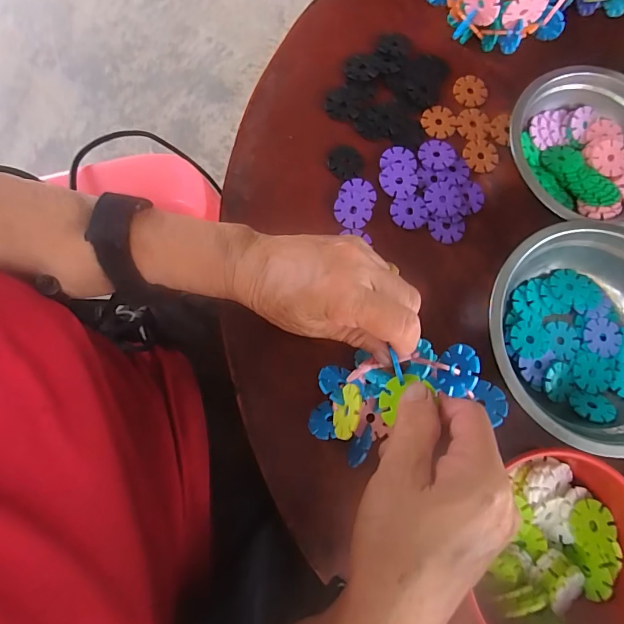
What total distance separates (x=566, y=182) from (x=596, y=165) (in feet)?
0.102

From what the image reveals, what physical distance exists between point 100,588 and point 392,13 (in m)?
0.477

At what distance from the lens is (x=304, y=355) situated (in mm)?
330

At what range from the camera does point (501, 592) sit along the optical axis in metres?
0.275

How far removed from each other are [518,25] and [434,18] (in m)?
0.085

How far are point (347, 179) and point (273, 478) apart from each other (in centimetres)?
25.0

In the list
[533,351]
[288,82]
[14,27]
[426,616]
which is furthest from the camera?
[14,27]

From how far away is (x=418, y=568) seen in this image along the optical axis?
0.562 ft

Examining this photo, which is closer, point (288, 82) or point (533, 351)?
point (533, 351)

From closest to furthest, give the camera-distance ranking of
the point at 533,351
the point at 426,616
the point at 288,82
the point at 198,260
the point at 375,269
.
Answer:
the point at 426,616, the point at 375,269, the point at 198,260, the point at 533,351, the point at 288,82

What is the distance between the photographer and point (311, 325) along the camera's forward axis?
9.28 inches

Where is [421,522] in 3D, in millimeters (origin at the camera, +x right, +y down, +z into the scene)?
(46, 86, 176)

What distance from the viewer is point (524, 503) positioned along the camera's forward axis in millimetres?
281

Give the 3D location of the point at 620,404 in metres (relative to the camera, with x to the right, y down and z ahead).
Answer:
(0.240, 0.071, 0.318)

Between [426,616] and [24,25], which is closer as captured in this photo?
[426,616]

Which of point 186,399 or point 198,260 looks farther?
point 186,399

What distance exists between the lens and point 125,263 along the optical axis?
250 mm

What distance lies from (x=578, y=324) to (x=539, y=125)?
17.7 centimetres

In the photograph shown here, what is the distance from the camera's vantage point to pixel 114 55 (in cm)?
91.7

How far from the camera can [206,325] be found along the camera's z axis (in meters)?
0.384

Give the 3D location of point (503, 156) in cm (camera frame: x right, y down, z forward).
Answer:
(17.3, -14.2, 35.2)

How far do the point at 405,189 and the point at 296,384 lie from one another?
0.189 metres

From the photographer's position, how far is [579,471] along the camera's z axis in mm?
291
